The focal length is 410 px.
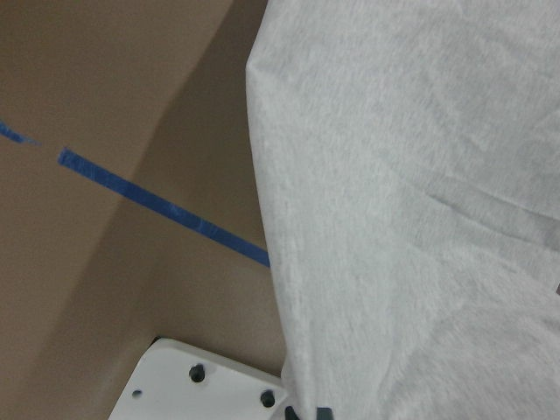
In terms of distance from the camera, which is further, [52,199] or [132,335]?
[132,335]

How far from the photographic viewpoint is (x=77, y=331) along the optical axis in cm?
27.6

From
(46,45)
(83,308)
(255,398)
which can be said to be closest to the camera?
(46,45)

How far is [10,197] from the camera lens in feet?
0.817

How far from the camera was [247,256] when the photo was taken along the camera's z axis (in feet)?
0.979

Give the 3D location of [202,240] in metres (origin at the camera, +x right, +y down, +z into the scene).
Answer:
(-0.055, 0.020, 0.288)

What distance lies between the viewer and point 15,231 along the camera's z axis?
0.254m

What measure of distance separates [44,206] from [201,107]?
0.118m

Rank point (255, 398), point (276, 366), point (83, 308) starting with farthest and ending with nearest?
point (276, 366) → point (255, 398) → point (83, 308)

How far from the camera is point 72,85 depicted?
24.6cm

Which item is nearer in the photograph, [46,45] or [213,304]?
[46,45]

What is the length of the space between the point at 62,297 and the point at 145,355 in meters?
0.067

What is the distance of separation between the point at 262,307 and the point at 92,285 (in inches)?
4.72

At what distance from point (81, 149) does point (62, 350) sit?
13.7 centimetres

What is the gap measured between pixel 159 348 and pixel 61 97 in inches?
6.83

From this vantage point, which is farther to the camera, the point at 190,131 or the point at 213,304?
the point at 213,304

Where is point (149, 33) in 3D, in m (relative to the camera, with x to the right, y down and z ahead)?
(-0.081, -0.111, 0.251)

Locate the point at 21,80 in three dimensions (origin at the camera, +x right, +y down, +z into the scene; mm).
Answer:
(-152, -78, 238)

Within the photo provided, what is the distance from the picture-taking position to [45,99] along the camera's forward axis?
244 mm

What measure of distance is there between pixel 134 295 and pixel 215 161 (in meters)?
0.109

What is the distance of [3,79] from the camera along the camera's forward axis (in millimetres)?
236

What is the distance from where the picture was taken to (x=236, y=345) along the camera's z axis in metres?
0.308

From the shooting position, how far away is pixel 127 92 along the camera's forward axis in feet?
0.836
